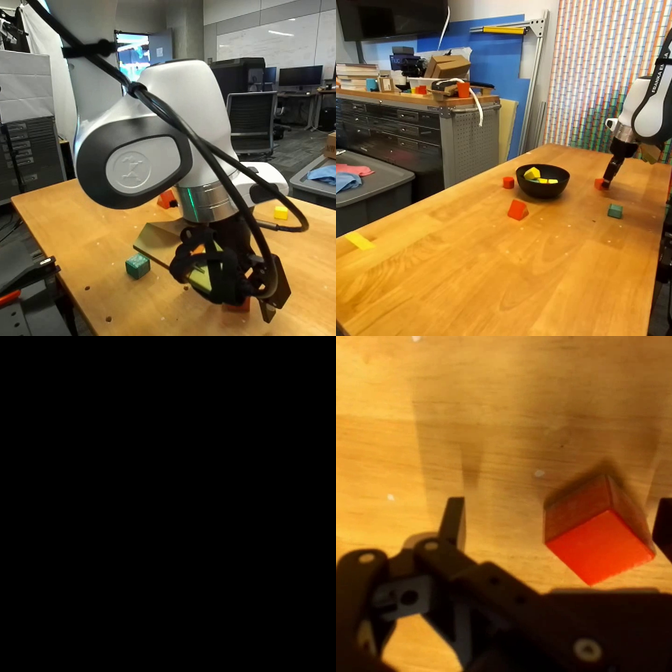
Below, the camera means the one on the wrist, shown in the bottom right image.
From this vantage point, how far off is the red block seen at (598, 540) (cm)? about 14 cm
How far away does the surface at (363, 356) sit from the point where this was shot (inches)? about 6 in
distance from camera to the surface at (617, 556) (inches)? about 6 in
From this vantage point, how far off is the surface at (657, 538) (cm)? about 15 cm
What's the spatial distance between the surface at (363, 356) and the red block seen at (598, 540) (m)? about 0.13 m
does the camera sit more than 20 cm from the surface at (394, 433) nope
